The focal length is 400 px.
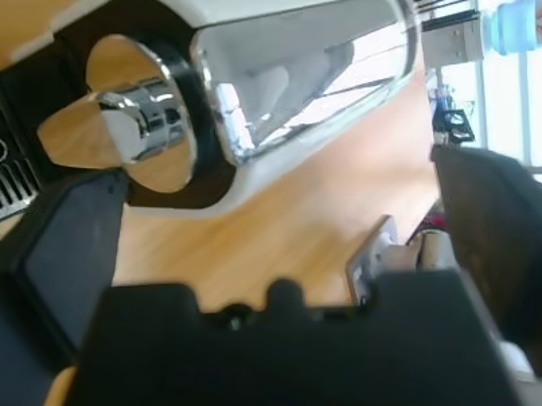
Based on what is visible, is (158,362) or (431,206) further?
(431,206)

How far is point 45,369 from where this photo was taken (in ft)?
0.273

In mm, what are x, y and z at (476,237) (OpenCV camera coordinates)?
(48, 8, 94)

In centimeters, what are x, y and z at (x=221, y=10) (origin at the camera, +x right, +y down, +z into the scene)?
(-1.7, -6.7, 13.7)

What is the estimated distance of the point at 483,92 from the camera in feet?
8.332

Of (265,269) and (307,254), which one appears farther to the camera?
(307,254)

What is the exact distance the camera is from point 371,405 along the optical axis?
0.144 ft

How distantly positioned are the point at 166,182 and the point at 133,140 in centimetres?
2.8

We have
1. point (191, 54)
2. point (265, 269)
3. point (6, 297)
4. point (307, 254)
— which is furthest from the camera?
point (307, 254)

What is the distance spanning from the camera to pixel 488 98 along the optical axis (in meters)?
2.539

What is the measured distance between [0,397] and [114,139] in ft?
0.317

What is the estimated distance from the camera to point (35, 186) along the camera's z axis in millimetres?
264

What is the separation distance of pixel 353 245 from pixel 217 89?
1.870ft

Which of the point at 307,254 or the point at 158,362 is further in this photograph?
the point at 307,254

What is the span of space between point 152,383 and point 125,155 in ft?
0.381

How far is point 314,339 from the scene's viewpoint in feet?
0.168

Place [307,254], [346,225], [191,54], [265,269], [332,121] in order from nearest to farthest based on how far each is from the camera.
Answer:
[191,54] → [332,121] → [265,269] → [307,254] → [346,225]

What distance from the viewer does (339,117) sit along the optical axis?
190 millimetres

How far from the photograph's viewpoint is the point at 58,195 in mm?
89

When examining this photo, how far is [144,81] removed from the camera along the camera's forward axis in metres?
0.144

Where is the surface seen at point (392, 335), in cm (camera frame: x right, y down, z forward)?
(1.5, 1.7, 5.1)

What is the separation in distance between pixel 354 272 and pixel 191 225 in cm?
35.3

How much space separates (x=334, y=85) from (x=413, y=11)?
115mm
